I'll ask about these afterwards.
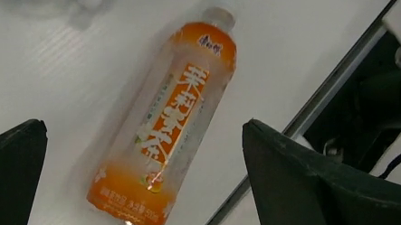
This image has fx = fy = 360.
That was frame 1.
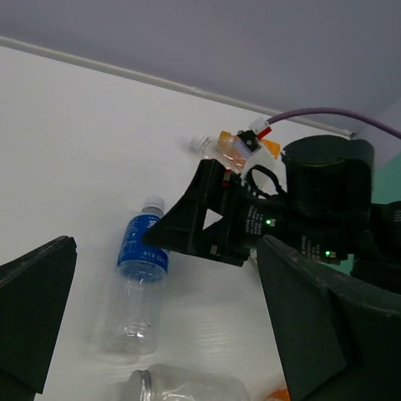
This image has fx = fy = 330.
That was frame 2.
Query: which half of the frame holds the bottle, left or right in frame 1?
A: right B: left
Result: B
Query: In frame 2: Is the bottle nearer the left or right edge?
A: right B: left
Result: B
